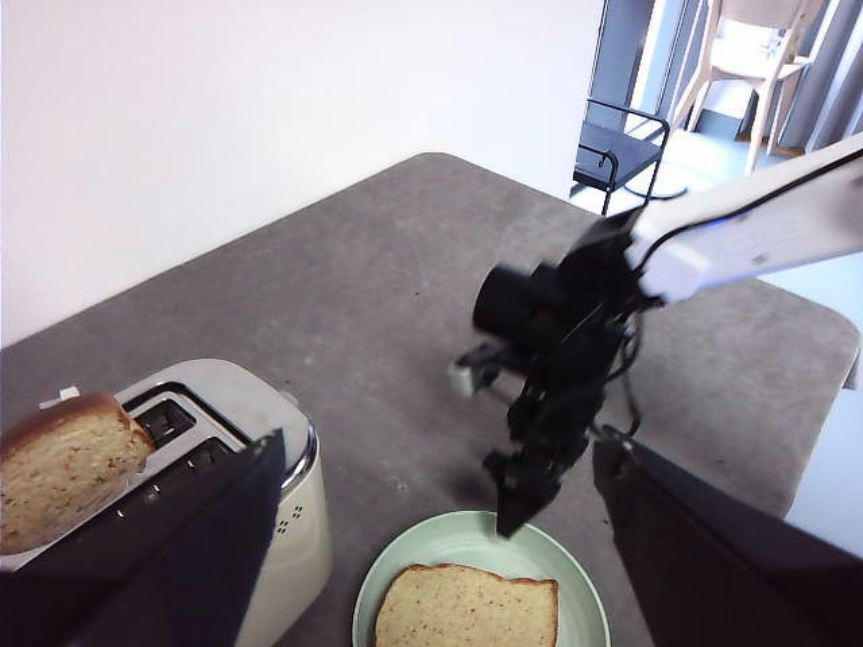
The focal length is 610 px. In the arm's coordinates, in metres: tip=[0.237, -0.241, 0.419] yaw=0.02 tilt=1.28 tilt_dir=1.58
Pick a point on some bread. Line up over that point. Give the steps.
Bread: pixel (448, 605)
Where the gripper would land: below the image
Offset right in the image ~ 0.015 m
Offset up in the image ~ 0.174 m
Image right, in the arm's axes = (cos(yaw), sin(yaw)) = (cos(0.02), sin(0.02)) = (1.000, 0.020)
Image up, in the arm's axes = (-sin(yaw), cos(yaw)) = (-0.020, 1.000)
Move = offset right * image right + offset up * image up = 0.015 * (1.000, 0.020) + 0.174 * (-0.020, 1.000) = (0.012, 0.174) m
Goal = tip + move = (0.237, -0.241) + (0.012, 0.174) = (0.249, -0.067) m
Distance to move = sqrt(0.012**2 + 0.174**2) = 0.174 m
Lined up to begin with (within 0.02 m)? 0.174 >= 0.02, so no
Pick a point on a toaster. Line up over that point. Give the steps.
Toaster: pixel (202, 410)
Where the gripper would land: below the image
Offset right in the image ~ -0.165 m
Offset up in the image ~ 0.226 m
Image right, in the arm's axes = (cos(yaw), sin(yaw)) = (cos(0.02), sin(0.02)) = (1.000, 0.020)
Image up, in the arm's axes = (-sin(yaw), cos(yaw)) = (-0.020, 1.000)
Move = offset right * image right + offset up * image up = -0.165 * (1.000, 0.020) + 0.226 * (-0.020, 1.000) = (-0.170, 0.223) m
Goal = tip + move = (0.237, -0.241) + (-0.170, 0.223) = (0.067, -0.018) m
Distance to move = sqrt((-0.170)**2 + 0.223**2) = 0.280 m
Lined up to begin with (within 0.02 m)? 0.280 >= 0.02, so no
